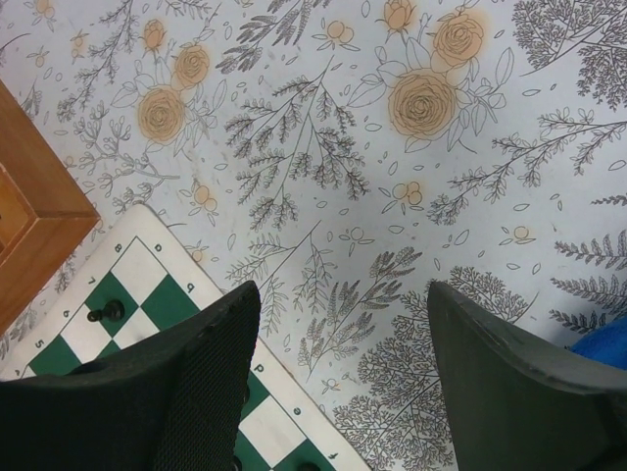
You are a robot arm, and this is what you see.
Seen from the camera, the spot at [295, 410] lies at a depth of 11.0 inches.
Seen from the camera, the spot at [626, 346] lies at a depth of 7.2 inches.
Seen from the camera, the spot at [168, 39] lies at a depth of 11.9 inches.
Seen from the camera, the spot at [290, 392] lies at a depth of 11.0 inches.
